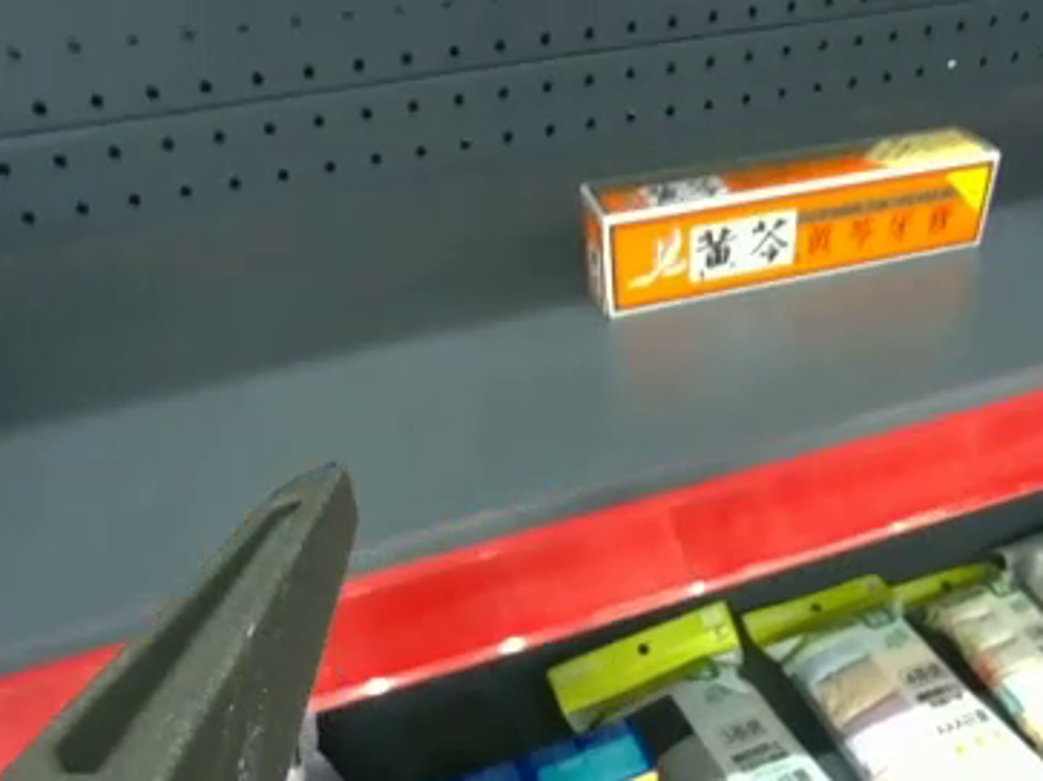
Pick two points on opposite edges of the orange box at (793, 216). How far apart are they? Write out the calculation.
Actual size: about 5.2 cm
Endpoints: (784, 156), (803, 275)
Size in pixels = sqrt((803 - 784)^2 + (275 - 156)^2) = 121 px
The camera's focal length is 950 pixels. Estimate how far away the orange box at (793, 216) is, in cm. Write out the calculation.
Depth = focal length * actual size / size in pixels = 950 * 5.2 / 121 = 40.8 cm
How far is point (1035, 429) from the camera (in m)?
0.37
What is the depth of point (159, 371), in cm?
39.2
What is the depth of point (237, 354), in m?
0.40
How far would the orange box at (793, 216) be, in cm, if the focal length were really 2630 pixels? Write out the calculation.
Depth = focal length * actual size / size in pixels = 2630 * 5.2 / 121 = 113.0 cm
